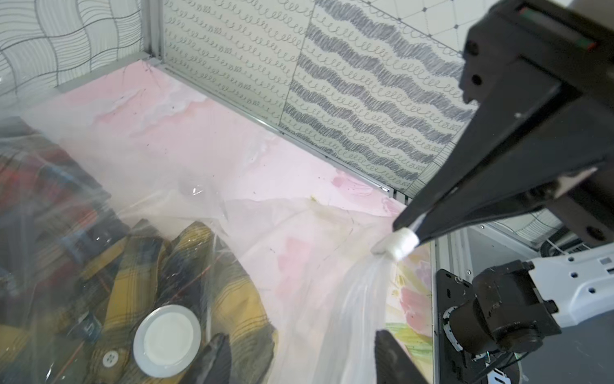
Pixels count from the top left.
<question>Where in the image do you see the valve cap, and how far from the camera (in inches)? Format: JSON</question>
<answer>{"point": [167, 341], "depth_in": 8.8}</answer>
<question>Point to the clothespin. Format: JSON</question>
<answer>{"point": null}</answer>
